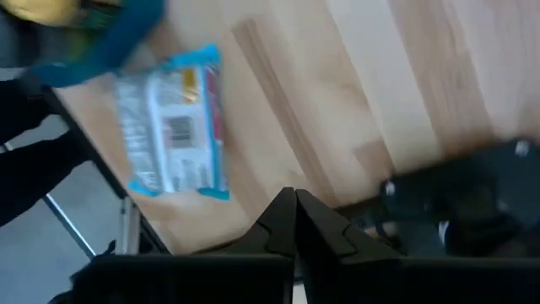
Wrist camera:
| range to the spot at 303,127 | 278mm. |
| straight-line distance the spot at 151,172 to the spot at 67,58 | 120mm. |
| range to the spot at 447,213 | 230mm. |
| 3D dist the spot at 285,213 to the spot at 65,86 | 266mm. |
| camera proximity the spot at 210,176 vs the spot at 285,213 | The spot at 285,213. |
